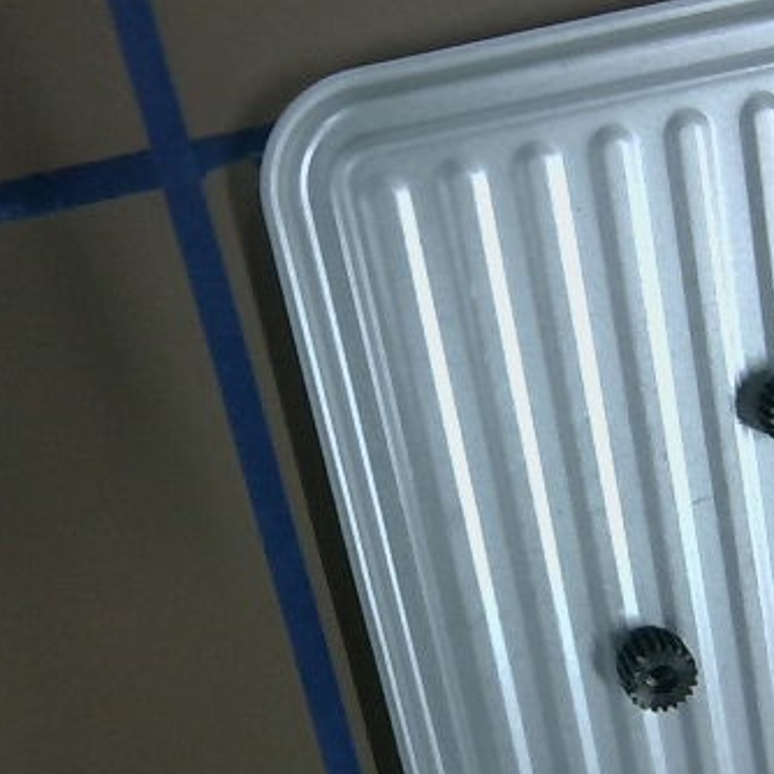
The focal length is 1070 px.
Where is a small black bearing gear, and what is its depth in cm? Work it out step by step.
Location: (654, 666)
Edge pixels: (626, 639), (685, 698)
Size in the image = √((685 − 626)² + (698 − 639)²) = 83 px
Physical size ≈ 2.3 cm
Depth = focal length × physical size ÷ size in the image = 1070 × 2.3 ÷ 83 = 29.7 cm
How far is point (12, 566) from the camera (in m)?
0.292
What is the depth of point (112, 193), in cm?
26.9
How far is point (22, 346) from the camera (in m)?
0.277
